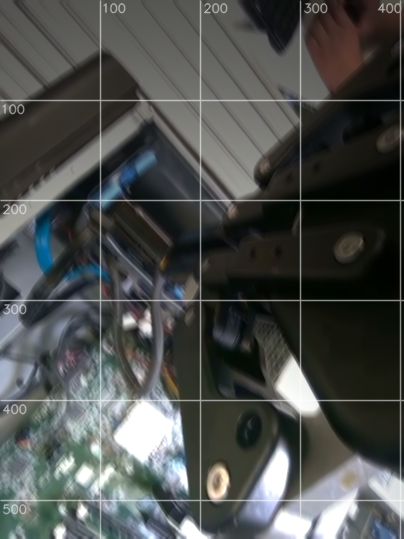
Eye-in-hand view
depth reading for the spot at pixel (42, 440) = 292 mm
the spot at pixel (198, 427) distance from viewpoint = 80 mm
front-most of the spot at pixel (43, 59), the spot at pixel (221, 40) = the spot at pixel (43, 59)
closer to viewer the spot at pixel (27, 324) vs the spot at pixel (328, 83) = the spot at pixel (27, 324)
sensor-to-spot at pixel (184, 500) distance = 339 mm
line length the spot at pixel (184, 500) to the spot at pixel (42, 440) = 158 mm
